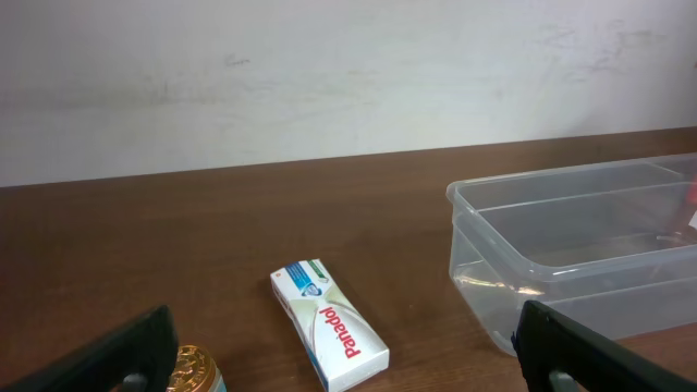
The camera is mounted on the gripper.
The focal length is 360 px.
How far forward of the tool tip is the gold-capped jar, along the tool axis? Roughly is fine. approximately 3 inches
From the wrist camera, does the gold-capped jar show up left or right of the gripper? left
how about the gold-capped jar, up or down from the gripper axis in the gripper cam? down
